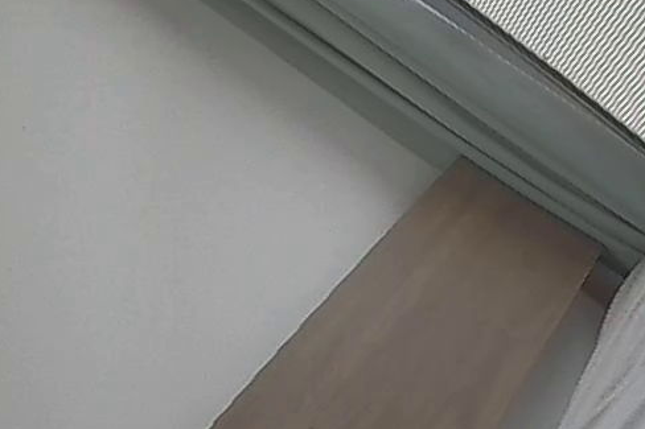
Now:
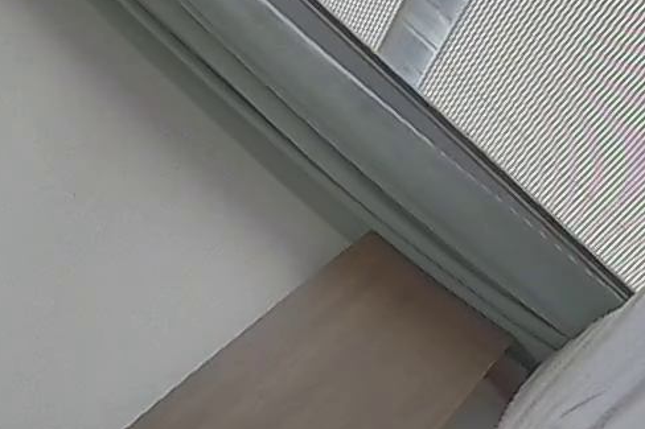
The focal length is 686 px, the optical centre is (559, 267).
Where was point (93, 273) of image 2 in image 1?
[207, 222]
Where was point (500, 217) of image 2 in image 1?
[590, 132]
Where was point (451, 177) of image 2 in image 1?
[541, 99]
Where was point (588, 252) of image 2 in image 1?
out of view
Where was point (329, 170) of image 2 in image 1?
[419, 102]
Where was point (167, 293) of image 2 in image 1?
[279, 233]
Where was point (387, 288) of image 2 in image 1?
[484, 208]
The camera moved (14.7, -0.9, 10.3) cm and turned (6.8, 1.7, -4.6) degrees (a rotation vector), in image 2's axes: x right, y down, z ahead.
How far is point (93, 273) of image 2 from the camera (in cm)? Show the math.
Same point in image 1: (207, 222)
Lens distortion: too large to triangulate
Depth ≈ 113.0 cm
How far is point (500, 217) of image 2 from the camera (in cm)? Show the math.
Same point in image 1: (590, 132)
Lens distortion: small
Without the rotation = (590, 132) rotated by (-6.8, -1.7, 4.6) degrees = (577, 217)
Parallax in x = 577 - 500 = 77 px
Pixels from centre = 577 - 559 = 18 px
Depth = (focal length * move right - pixels from centre * move ahead) / parallax = (686 * 14.7 - 18 * 10.3) / 77 = (10084.2 - 185.4) / 77 = 9898.8 / 77 = 128.6 cm
